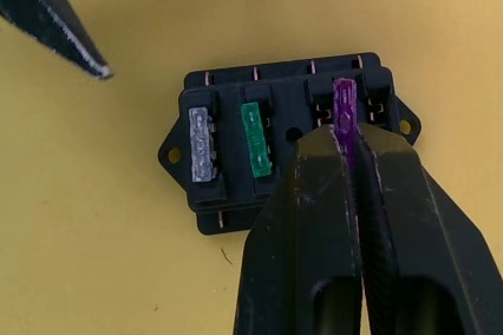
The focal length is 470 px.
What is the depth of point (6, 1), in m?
0.094
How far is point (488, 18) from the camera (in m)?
0.160
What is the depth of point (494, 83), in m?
0.156
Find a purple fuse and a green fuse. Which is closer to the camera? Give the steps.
Purple fuse: pixel (344, 118), depth ≈ 9.4 cm
Green fuse: pixel (249, 110), depth ≈ 13.5 cm
Comparison: 9.4 < 13.5
Closer to the camera: purple fuse
